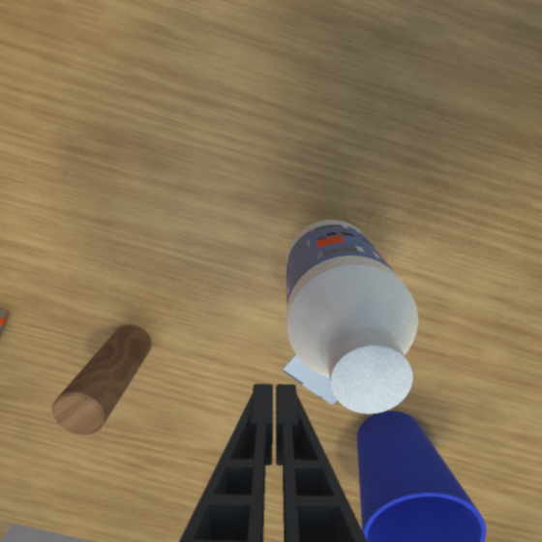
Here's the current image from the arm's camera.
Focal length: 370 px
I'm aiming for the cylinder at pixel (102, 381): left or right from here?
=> The answer is left.
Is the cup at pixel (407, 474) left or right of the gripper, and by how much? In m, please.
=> It's 0.087m to the right.
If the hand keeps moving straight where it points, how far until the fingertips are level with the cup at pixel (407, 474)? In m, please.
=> Roughly 0.095m ahead of the tips.
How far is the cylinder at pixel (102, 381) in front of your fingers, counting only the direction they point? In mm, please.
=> 100mm from the fingertips.
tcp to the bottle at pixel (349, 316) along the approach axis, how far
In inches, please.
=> Close to 1.8in.
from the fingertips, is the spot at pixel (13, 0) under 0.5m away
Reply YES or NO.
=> YES.
